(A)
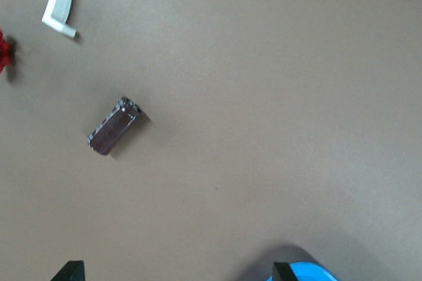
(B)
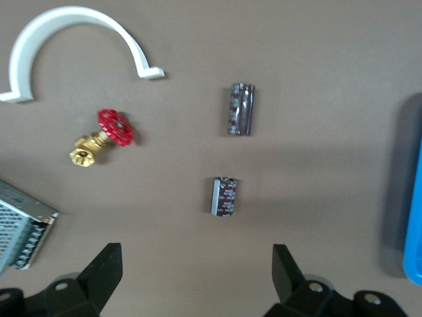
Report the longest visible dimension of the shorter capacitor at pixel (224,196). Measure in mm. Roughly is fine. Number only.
50
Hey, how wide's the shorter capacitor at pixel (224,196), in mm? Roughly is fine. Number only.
29
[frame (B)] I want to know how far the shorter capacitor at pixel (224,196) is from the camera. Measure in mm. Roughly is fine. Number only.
322
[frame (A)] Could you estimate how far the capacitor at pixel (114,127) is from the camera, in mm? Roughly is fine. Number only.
325
